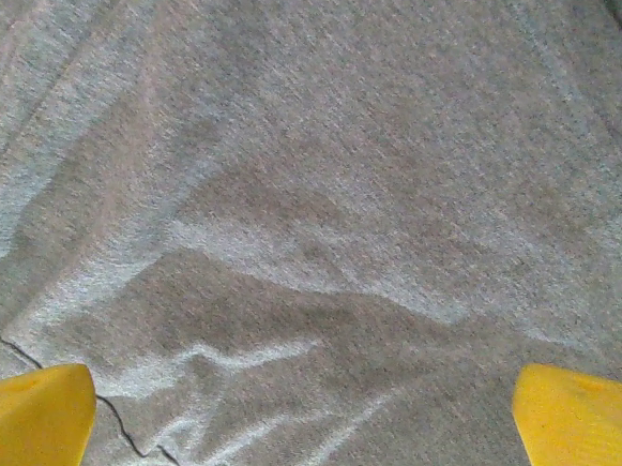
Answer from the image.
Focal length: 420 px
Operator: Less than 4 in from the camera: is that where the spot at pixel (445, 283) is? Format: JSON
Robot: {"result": false}
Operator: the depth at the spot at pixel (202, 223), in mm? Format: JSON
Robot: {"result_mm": 169}
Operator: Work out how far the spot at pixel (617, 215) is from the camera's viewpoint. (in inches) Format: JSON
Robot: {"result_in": 5.3}
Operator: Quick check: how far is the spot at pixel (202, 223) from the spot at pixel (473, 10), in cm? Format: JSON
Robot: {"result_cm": 12.0}
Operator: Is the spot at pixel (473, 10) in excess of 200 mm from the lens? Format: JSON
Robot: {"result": false}
